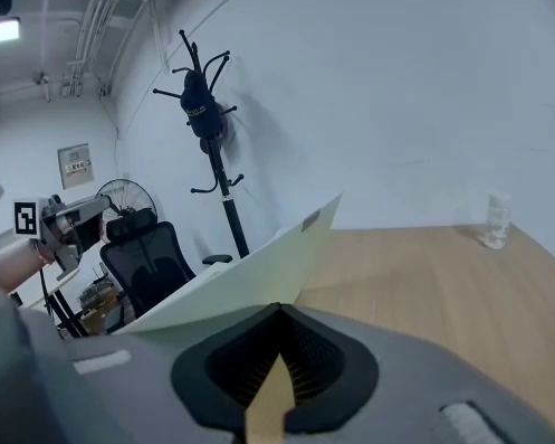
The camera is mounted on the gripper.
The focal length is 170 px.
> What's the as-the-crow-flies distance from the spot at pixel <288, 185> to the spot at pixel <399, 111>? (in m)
0.509 metres
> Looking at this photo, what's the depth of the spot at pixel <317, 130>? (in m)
0.588 metres
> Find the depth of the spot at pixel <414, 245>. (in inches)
16.8 inches
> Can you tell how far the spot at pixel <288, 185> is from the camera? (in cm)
73.5 centimetres
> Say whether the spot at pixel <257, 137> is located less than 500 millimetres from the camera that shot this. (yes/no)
no
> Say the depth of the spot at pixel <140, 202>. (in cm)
141.7 centimetres
